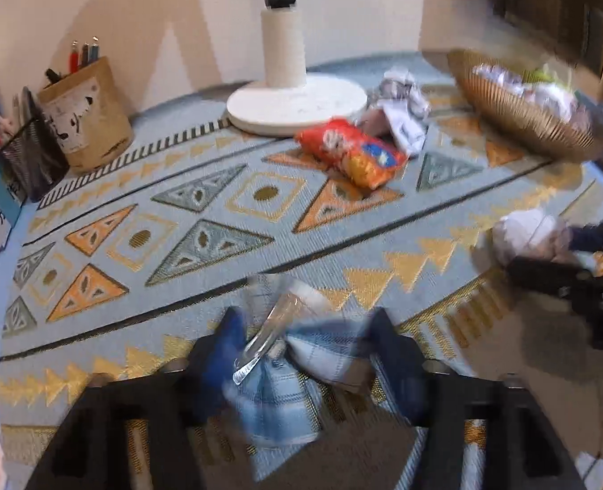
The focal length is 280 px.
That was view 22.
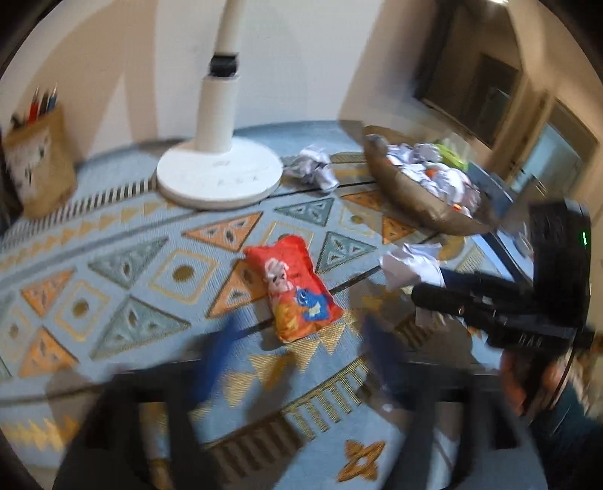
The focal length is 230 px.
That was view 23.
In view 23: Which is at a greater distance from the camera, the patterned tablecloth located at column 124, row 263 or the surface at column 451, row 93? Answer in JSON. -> {"answer": "surface at column 451, row 93"}
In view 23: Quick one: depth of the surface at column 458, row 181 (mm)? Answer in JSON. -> {"answer_mm": 281}
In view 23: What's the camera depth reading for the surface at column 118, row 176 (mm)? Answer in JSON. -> {"answer_mm": 218}
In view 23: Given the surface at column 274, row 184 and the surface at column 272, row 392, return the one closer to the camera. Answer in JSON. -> {"answer": "surface at column 272, row 392"}
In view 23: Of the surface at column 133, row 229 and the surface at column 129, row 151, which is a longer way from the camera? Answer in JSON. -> {"answer": "surface at column 129, row 151"}
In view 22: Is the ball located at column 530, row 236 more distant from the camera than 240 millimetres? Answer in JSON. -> {"answer": false}
